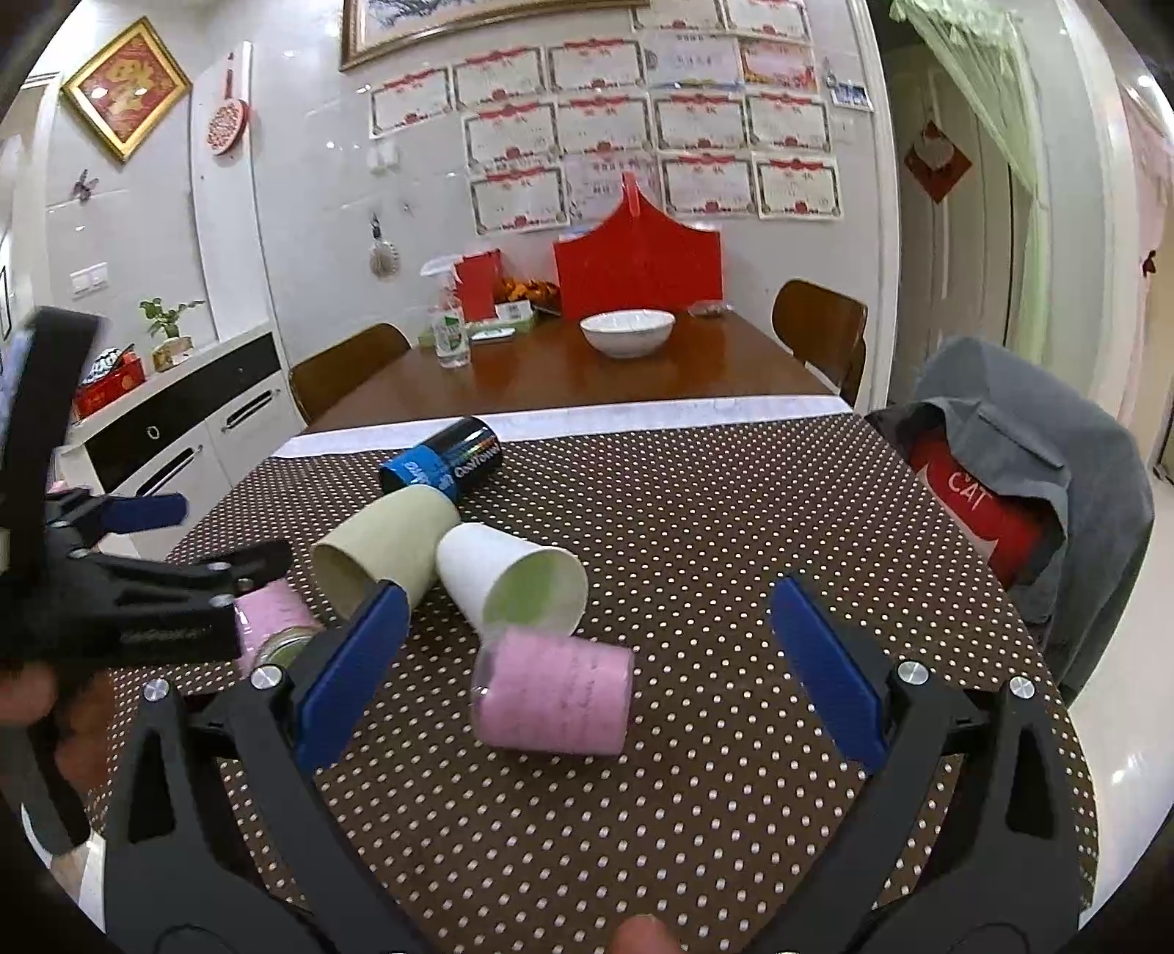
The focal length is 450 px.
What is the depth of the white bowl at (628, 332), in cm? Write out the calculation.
Actual span ≈ 15.0 cm
Edge pixels: (585, 337), (671, 331)
Span in pixels = √((671 − 585)² + (337 − 331)²) = 86 px
Depth = focal length × actual span / span in pixels = 450 × 15.0 / 86 = 78.5 cm
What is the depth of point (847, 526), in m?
0.324
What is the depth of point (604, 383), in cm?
66.9
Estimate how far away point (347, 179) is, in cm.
108.6
